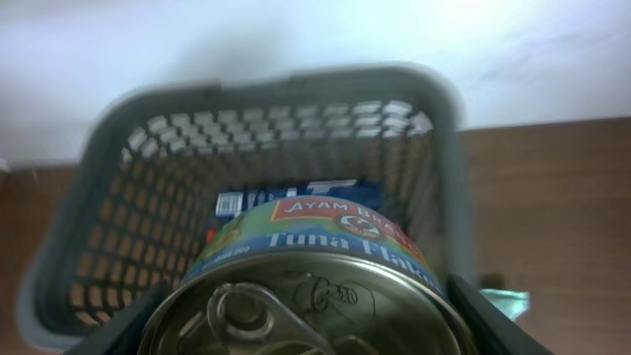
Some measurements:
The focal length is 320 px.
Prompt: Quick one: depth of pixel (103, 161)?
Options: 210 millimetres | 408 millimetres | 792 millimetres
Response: 408 millimetres

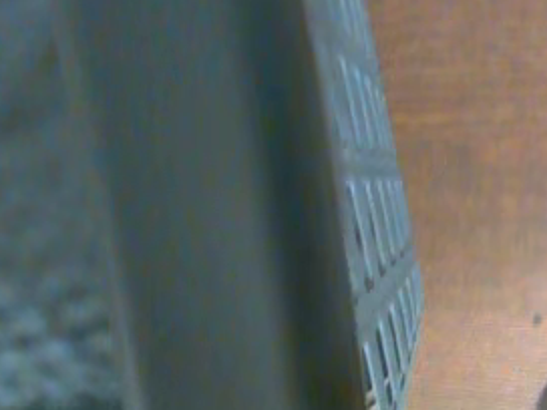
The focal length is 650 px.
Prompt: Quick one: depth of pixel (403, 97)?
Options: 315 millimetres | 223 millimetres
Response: 315 millimetres

